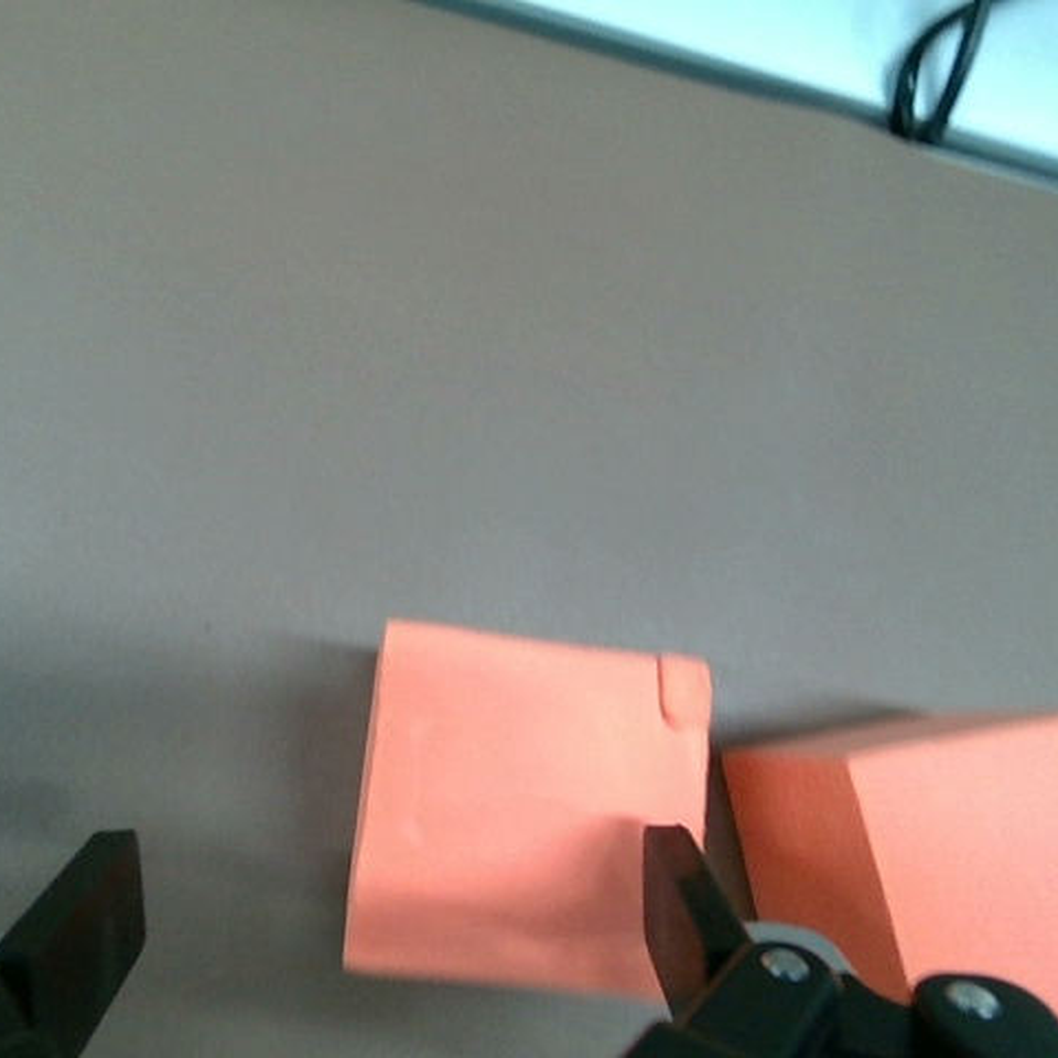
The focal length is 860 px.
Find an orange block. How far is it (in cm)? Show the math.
Pixel: (525, 759)
Endpoints: (510, 985), (552, 643)
Span in pixels = √((552 − 510)² + (985 − 643)²) = 345 px
True span ≈ 5.9 cm
Distance = focal length × true span ÷ span in pixels = 860 × 5.9 ÷ 345 = 14.7 cm
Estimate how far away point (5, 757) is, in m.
0.200
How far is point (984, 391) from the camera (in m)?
0.248
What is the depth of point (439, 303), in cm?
23.8
